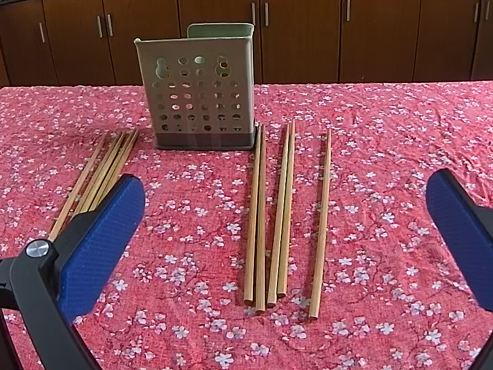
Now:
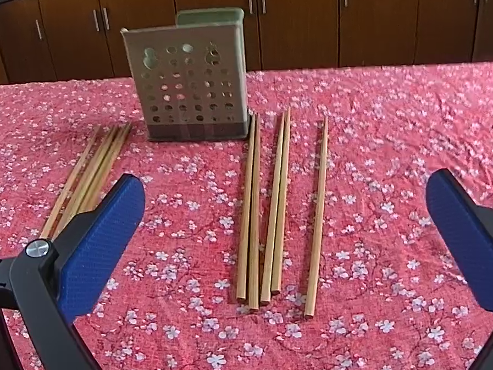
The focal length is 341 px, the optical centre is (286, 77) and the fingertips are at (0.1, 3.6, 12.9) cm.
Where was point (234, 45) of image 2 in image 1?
[245, 59]
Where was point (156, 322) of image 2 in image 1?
[165, 323]
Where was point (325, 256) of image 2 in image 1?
[328, 262]
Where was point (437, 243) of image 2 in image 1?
[434, 252]
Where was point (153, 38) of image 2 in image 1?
[165, 48]
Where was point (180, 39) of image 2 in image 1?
[192, 50]
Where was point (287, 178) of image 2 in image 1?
[292, 188]
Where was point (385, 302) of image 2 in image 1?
[385, 306]
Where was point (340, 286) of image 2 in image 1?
[342, 290]
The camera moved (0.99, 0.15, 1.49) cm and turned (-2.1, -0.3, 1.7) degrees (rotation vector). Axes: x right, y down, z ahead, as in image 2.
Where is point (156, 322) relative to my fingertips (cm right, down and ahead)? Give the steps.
Match in image 1: (165, 323)
Lens distortion: too large to triangulate
Depth ≈ 18.4 cm
Right of the camera ≈ -9.4 cm
Down from the camera ≈ 17.7 cm
Offset = (right, down, depth) − fingertips = (-9.4, 17.7, 18.4) − (0.1, 3.6, 12.9) = (-9.5, 14.1, 5.5) cm
Is that point where the fingertips would close? no
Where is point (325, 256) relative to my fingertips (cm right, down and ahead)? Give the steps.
Match in image 1: (328, 262)
Lens distortion: too large to triangulate
Depth ≈ 24.5 cm
Right of the camera ≈ 3.1 cm
Down from the camera ≈ 14.4 cm
Offset = (right, down, depth) − fingertips = (3.1, 14.4, 24.5) − (0.1, 3.6, 12.9) = (3.0, 10.8, 11.6) cm
Is that point where the fingertips would close? no
